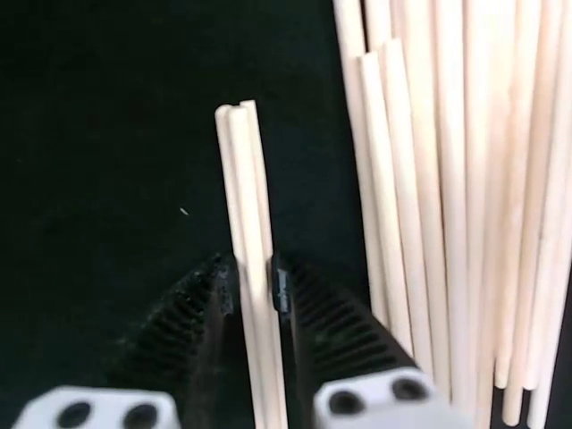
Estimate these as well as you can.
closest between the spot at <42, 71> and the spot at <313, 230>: The spot at <42, 71>.
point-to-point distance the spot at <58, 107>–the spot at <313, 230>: 7.3 cm.
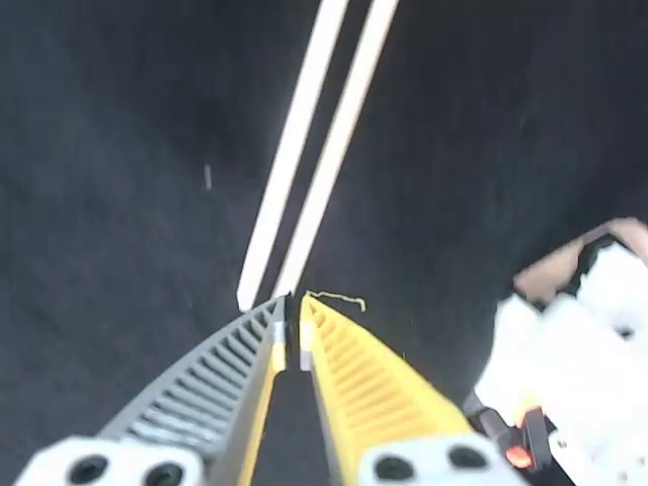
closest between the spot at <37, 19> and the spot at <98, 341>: The spot at <37, 19>.
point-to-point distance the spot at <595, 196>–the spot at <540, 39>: 8.4 cm.
